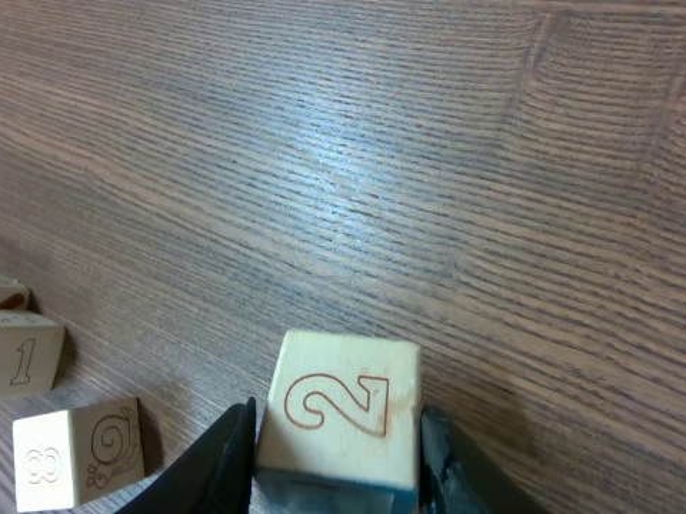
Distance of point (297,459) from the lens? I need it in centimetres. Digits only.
8.3
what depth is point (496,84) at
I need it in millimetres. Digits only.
135
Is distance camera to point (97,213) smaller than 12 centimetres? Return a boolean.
false
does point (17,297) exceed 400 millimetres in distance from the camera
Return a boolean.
false
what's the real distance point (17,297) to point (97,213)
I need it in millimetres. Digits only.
54
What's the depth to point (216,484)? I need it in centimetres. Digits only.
6.7
